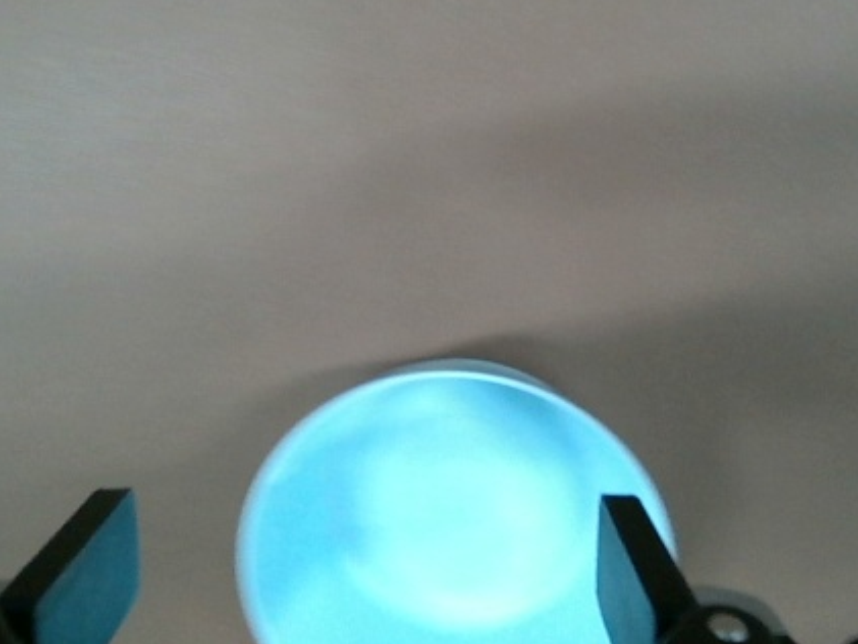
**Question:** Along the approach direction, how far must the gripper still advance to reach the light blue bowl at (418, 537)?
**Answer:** 9.4cm

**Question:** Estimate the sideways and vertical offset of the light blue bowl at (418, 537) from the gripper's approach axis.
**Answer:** 0.9cm to the right, 5.6cm down

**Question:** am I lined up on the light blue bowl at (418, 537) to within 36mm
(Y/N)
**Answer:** N

